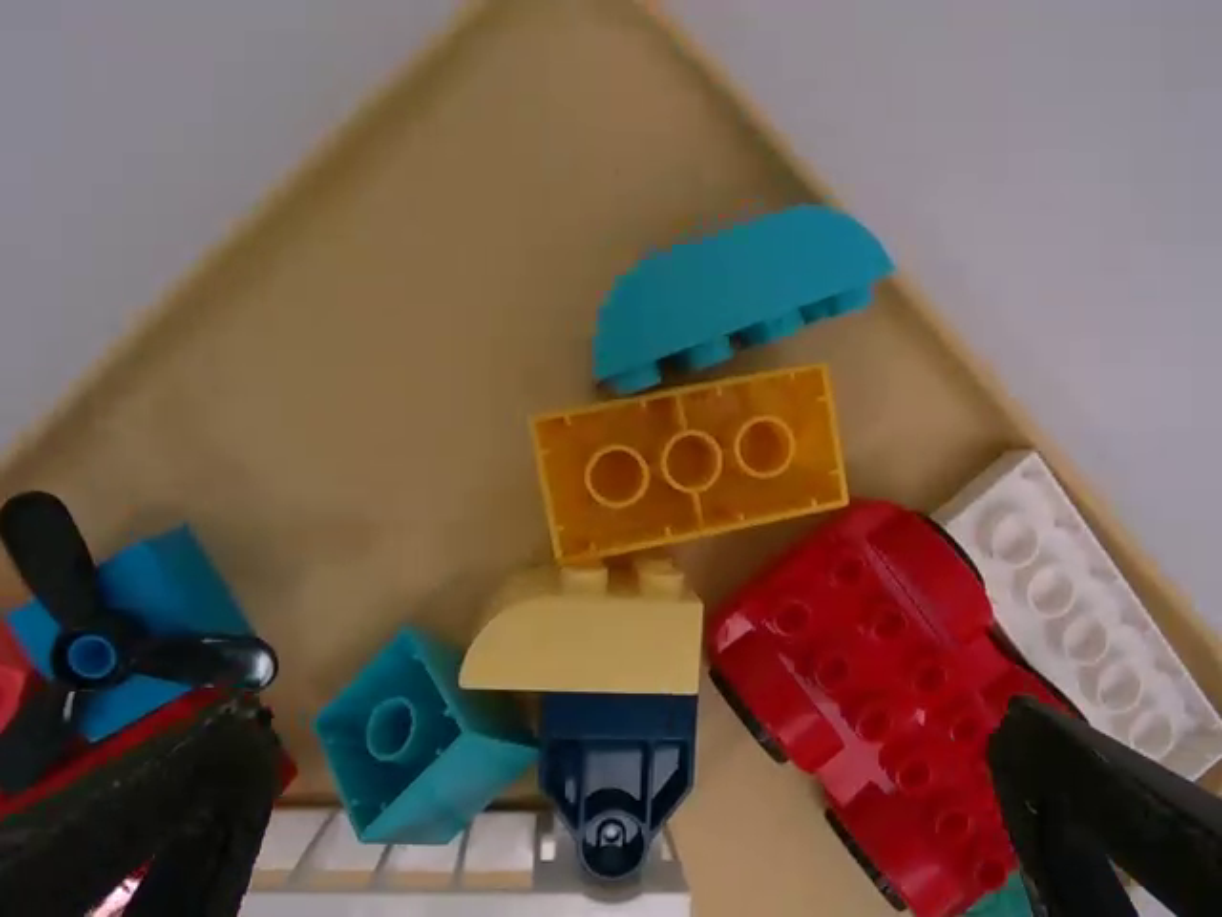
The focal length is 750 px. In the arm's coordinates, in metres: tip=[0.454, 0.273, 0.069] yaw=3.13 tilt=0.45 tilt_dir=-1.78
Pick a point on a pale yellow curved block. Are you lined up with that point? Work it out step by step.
Pale yellow curved block: at (583, 642)
Spot straight below the gripper: (604, 628)
Gap right in the image ≈ -0.004 m
Gap up in the image ≈ -0.003 m
Image right, in the arm's axes = (cos(yaw), sin(yaw)) = (cos(3.13), sin(3.13)) = (-1.000, 0.012)
Image up, in the arm's axes = (-sin(yaw), cos(yaw)) = (-0.012, -1.000)
Move = gap right · image right + gap up · image up = -0.004 · (-1.000, 0.012) + (-0.003) · (-0.012, -1.000) = (0.004, 0.003) m
Target = tip + move = (0.454, 0.273) + (0.004, 0.003) = (0.458, 0.276) m
Length of the move = √(0.004² + 0.003²) = 0.005 m
Lined up (within 0.02 m)? 0.005 < 0.02, so yes
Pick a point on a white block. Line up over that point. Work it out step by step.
White block: at (1077, 612)
Spot straight below the gripper: (604, 628)
Gap right in the image ≈ 0.117 m
Gap up in the image ≈ -0.005 m (measured parallel to the ground, though from here the point appears above the landing spot)
Image right, in the arm's axes = (cos(yaw), sin(yaw)) = (cos(3.13), sin(3.13)) = (-1.000, 0.012)
Image up, in the arm's axes = (-sin(yaw), cos(yaw)) = (-0.012, -1.000)
Move = gap right · image right + gap up · image up = 0.117 · (-1.000, 0.012) + (-0.005) · (-0.012, -1.000) = (-0.117, 0.006) m
Target = tip + move = (0.454, 0.273) + (-0.117, 0.006) = (0.337, 0.279) m
Length of the move = √((-0.117)² + 0.006²) = 0.117 m
Already lined up (within 0.02 m)? 0.117 ≥ 0.02, so no
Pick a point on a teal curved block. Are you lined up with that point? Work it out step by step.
Teal curved block: at (736, 293)
Spot straight below the gripper: (604, 628)
Gap right in the image ≈ 0.027 m
Gap up in the image ≈ 0.067 m
Image right, in the arm's axes = (cos(yaw), sin(yaw)) = (cos(3.13), sin(3.13)) = (-1.000, 0.012)
Image up, in the arm's axes = (-sin(yaw), cos(yaw)) = (-0.012, -1.000)
Move = gap right · image right + gap up · image up = 0.027 · (-1.000, 0.012) + 0.067 · (-0.012, -1.000) = (-0.028, -0.067) m
Target = tip + move = (0.454, 0.273) + (-0.028, -0.067) = (0.426, 0.206) m
Length of the move = √((-0.028)² + (-0.067)²) = 0.073 m
Lined up (within 0.02 m)? 0.073 ≥ 0.02, so no
